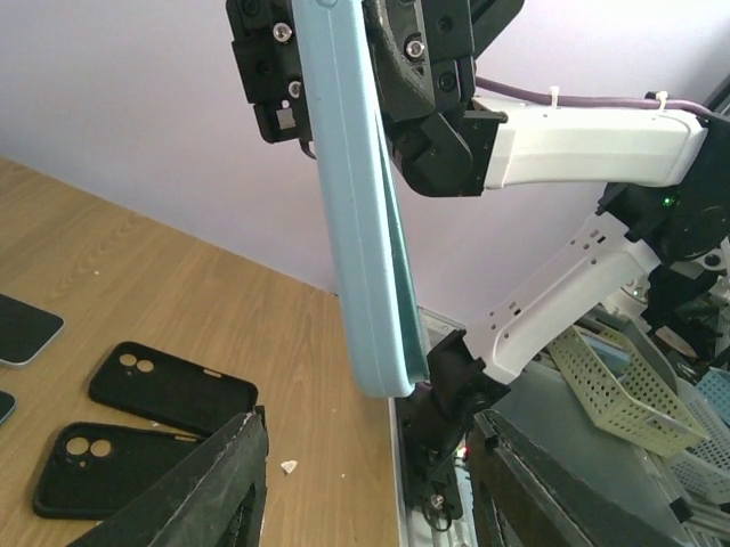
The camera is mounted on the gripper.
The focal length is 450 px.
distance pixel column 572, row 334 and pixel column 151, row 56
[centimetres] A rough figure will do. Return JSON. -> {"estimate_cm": 86}
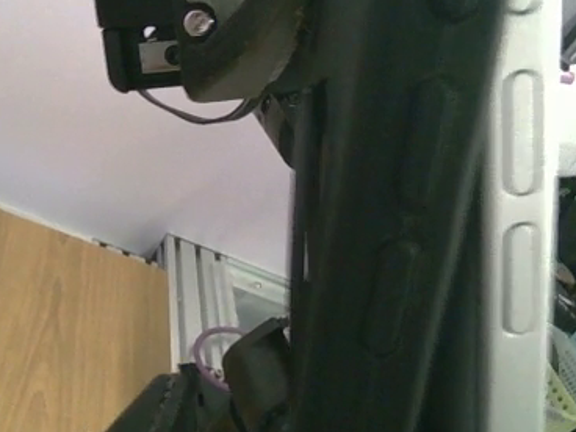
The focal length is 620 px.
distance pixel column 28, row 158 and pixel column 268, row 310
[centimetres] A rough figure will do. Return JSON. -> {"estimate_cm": 34}
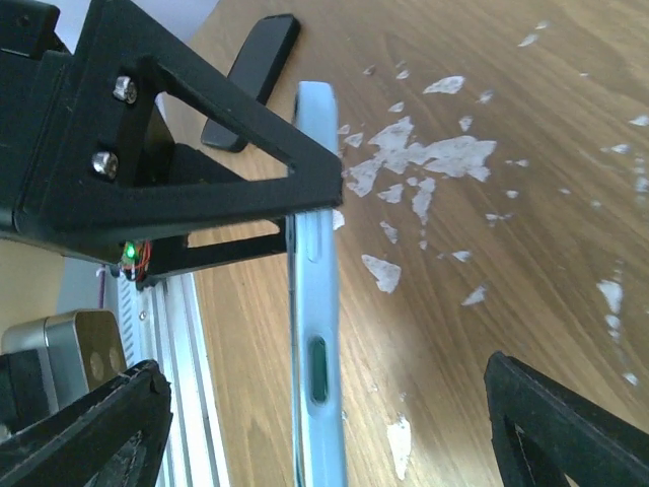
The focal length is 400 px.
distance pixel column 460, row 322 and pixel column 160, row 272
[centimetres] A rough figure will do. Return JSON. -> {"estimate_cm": 15}
